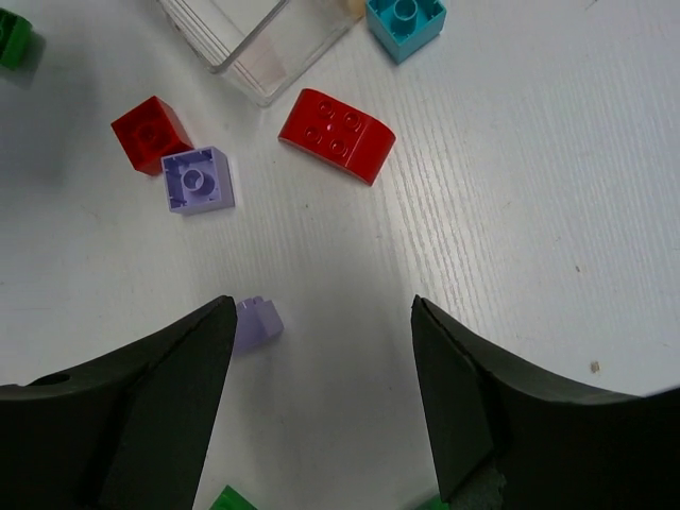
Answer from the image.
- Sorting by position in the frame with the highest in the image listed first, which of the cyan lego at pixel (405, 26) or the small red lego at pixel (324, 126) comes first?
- The cyan lego.
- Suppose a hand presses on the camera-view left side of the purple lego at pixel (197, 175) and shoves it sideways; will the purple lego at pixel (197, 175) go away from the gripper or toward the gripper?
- Toward the gripper.
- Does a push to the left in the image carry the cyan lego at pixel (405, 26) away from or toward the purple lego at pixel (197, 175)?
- Toward.
